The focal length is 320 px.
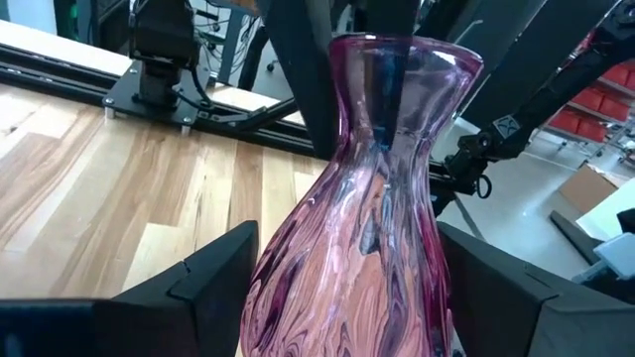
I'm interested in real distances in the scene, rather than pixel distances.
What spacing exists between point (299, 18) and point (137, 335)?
68mm

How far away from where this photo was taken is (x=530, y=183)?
3313 millimetres

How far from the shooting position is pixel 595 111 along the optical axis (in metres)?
3.89

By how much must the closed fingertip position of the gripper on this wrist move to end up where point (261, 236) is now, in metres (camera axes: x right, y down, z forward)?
(-0.084, 0.051, 0.301)

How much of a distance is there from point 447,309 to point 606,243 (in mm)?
1187

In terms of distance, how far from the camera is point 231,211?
0.42 m

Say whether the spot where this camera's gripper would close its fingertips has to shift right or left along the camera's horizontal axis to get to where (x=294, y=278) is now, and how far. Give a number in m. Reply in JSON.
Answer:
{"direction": "left", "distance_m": 0.017}

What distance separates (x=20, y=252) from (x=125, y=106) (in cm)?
24.8

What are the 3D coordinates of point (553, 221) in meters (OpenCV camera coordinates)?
(2.080, 0.358, 2.830)

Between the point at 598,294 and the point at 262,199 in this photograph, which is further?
the point at 262,199

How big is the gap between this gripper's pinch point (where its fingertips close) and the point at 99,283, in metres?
0.30

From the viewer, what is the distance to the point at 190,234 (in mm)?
374

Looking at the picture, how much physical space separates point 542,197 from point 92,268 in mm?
3746

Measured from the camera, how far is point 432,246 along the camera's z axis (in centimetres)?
8.8

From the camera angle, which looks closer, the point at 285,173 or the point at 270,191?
the point at 270,191

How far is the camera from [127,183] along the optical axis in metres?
0.39

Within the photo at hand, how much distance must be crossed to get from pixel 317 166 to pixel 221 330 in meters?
0.51

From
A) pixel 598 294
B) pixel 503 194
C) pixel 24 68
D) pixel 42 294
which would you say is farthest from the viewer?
pixel 503 194

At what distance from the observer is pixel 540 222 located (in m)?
2.72

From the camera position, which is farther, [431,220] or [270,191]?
[270,191]

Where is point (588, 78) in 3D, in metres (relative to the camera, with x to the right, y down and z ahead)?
(0.442, -0.169, 0.521)

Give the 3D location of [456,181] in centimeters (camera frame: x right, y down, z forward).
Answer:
(29.3, 0.1, 68.4)

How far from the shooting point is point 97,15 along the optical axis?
136.9 cm

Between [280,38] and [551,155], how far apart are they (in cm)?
496.5

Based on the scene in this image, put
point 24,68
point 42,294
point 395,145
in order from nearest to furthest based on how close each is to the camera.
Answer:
point 395,145
point 42,294
point 24,68

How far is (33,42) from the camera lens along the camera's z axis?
52.2 cm

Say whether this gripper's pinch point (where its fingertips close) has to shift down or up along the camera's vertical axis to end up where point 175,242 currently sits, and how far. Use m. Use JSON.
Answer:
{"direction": "down", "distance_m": 0.049}
